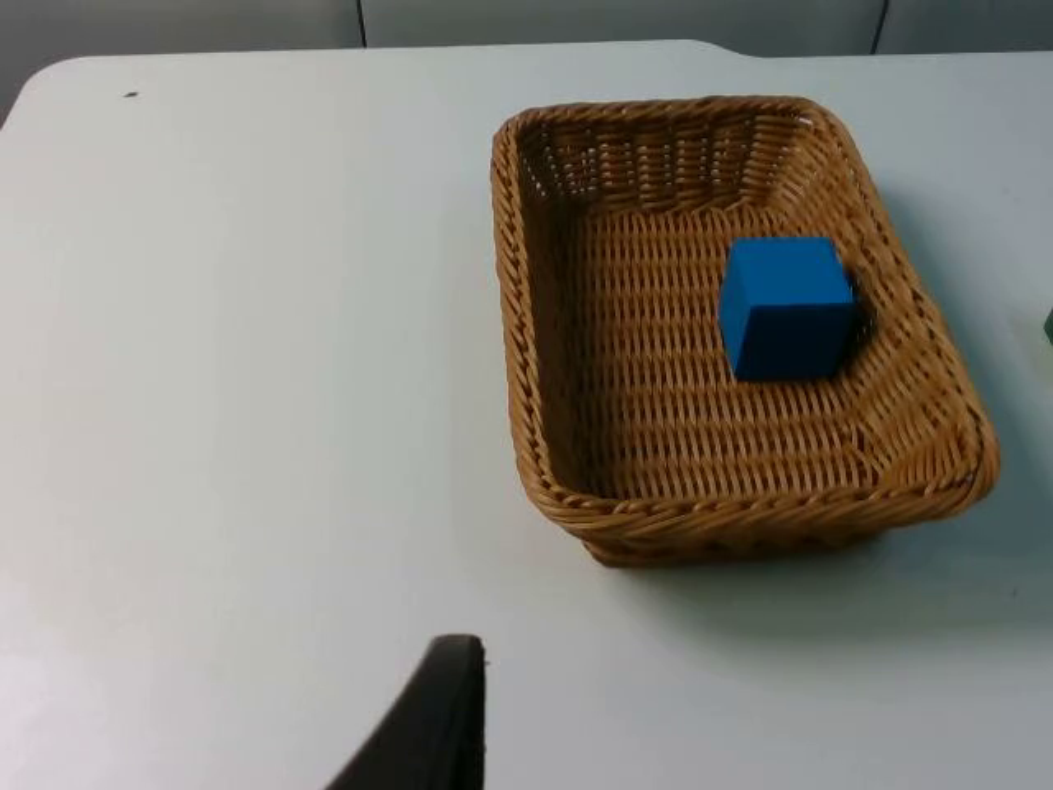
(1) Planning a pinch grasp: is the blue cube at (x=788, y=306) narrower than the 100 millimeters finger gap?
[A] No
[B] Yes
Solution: [B]
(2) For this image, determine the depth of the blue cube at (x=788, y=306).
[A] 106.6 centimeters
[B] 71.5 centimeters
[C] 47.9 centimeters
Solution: [C]
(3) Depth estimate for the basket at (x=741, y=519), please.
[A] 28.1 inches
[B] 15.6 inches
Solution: [B]
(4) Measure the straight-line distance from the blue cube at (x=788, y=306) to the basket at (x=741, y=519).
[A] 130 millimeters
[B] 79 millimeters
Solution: [A]
